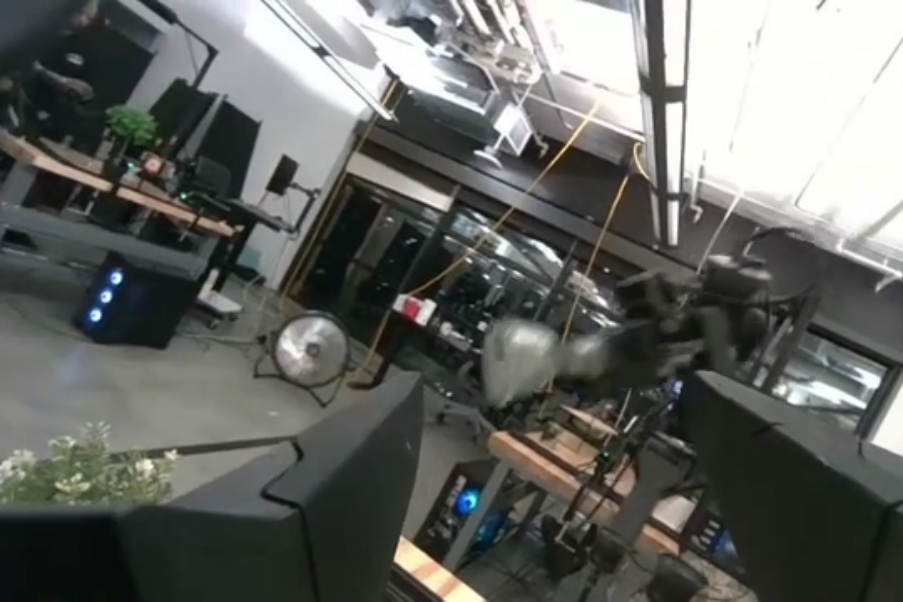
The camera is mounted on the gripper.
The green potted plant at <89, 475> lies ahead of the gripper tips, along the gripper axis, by 0.213 m.
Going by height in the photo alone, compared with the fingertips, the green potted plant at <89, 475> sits lower.
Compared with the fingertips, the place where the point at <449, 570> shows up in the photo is lower.
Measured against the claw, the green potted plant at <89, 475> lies left.
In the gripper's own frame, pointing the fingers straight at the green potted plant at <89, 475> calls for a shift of 0.304 m left and 0.183 m down.
